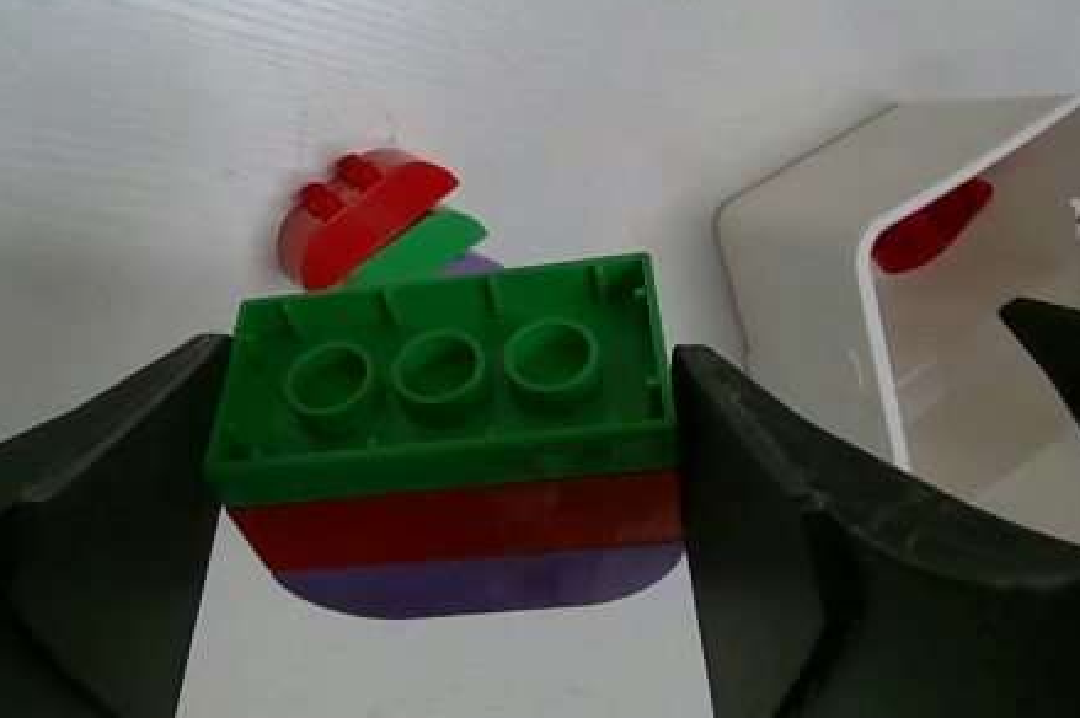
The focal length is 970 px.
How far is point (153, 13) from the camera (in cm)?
30.3
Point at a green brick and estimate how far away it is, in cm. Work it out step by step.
Location: (517, 374)
Edges: (223, 400), (666, 360)
Size in pixels = sqrt((666 - 223)^2 + (400 - 360)^2) = 445 px
Real size: about 6.2 cm
Depth = focal length * real size / size in pixels = 970 * 6.2 / 445 = 13.5 cm
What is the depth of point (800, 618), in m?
0.088
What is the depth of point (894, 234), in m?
0.408
